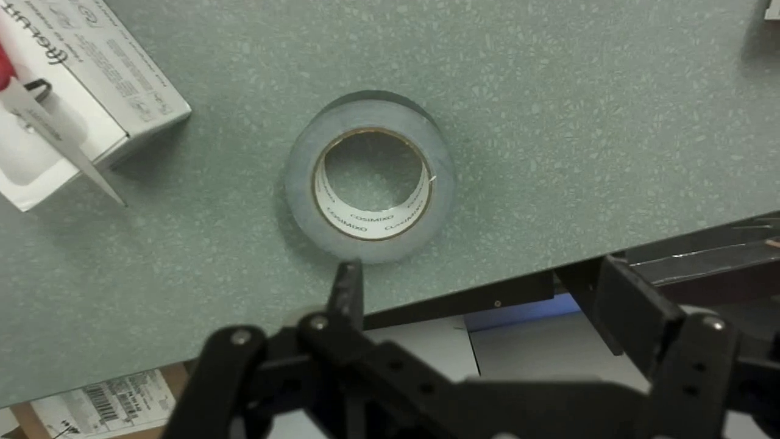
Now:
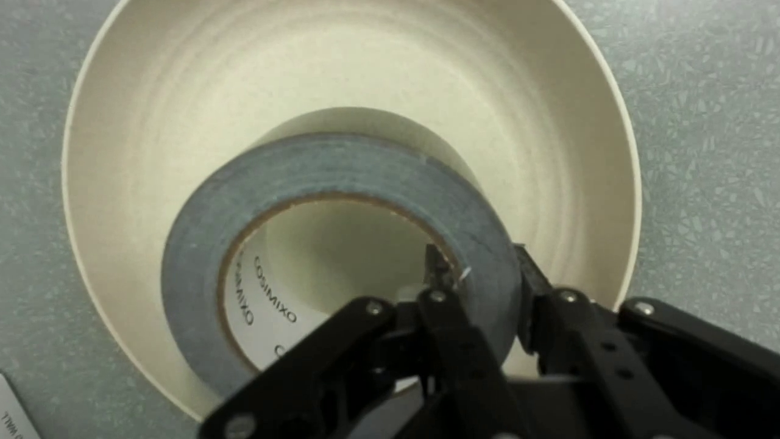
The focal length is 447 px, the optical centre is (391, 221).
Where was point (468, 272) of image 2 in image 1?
moved
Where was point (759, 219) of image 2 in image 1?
out of view
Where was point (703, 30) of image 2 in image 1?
out of view
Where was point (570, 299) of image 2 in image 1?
on the gripper
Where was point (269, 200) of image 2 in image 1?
moved
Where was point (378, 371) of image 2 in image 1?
on the gripper
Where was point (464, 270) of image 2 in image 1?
moved
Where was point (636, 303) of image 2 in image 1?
on the gripper
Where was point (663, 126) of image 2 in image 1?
out of view
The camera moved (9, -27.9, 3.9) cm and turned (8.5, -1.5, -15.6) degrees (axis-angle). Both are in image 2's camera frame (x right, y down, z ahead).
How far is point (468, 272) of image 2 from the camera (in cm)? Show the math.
Same point in image 1: it moved, so can't triangulate
Depth by eye ~ 14.1 cm
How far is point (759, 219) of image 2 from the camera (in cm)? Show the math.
Same point in image 1: out of view, so can't triangulate
Depth by eye ~ 20.5 cm
